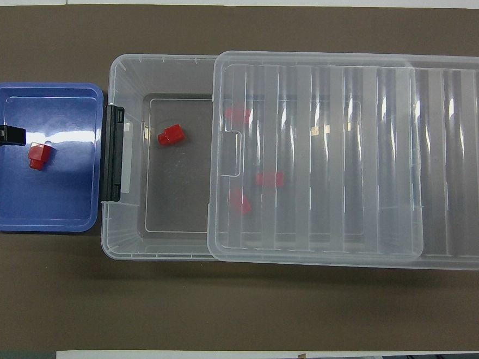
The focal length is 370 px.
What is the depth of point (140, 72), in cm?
88.0
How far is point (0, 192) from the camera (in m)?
0.844
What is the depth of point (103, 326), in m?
0.816
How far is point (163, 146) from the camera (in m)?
0.853
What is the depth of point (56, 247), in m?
0.830
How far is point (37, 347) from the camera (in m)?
0.807
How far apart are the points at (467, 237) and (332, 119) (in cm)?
31.7
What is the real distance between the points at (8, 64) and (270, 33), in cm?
62.9
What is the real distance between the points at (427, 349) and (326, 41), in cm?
72.8
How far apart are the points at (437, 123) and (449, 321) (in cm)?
45.1
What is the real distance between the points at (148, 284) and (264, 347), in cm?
28.8
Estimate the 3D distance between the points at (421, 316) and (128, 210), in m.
0.689
